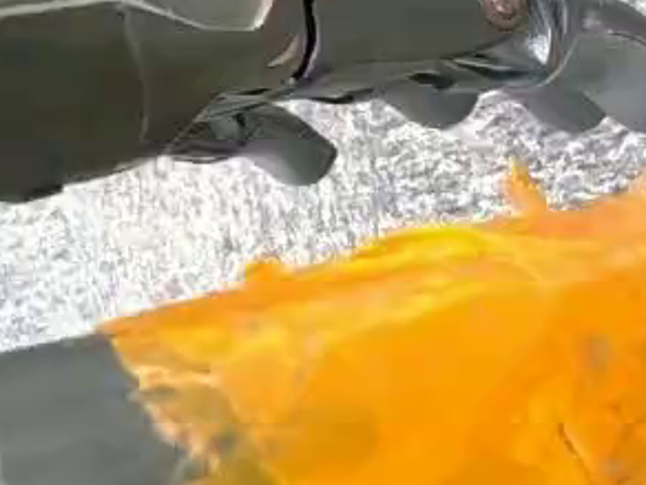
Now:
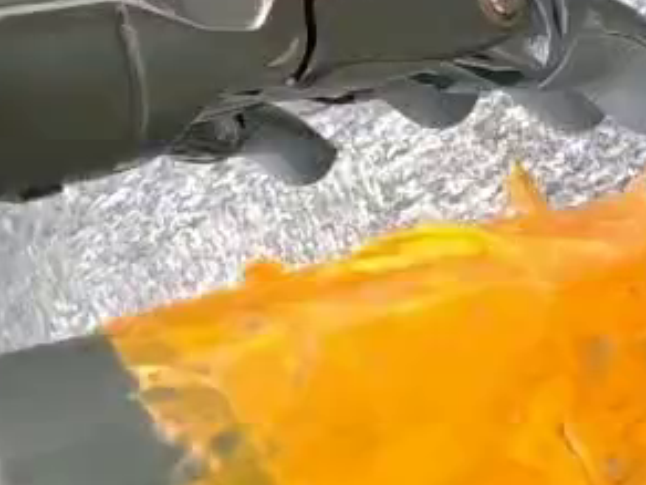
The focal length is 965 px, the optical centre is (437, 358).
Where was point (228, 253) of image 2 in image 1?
hidden
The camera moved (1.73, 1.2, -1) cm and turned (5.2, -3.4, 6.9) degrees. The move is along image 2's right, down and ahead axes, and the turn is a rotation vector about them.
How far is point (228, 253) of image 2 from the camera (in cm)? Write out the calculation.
Same point in image 1: hidden, so can't triangulate
Estimated depth ~ 83.8 cm
